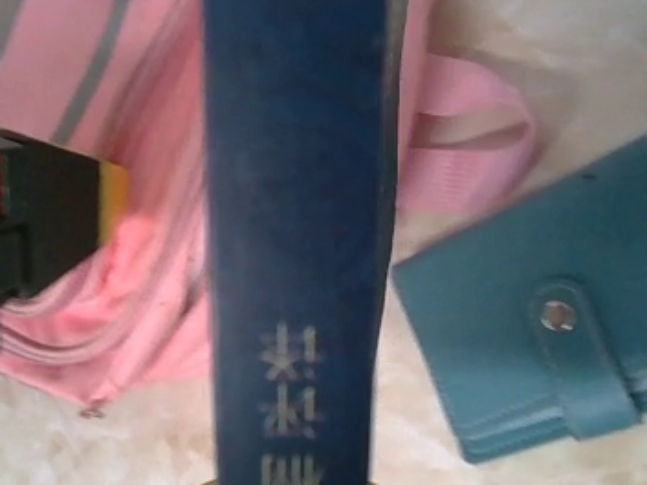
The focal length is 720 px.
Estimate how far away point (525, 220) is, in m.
0.24
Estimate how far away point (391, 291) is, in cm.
29.4
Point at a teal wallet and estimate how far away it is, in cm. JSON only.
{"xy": [592, 308], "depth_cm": 22.7}
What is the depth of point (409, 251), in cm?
29.0
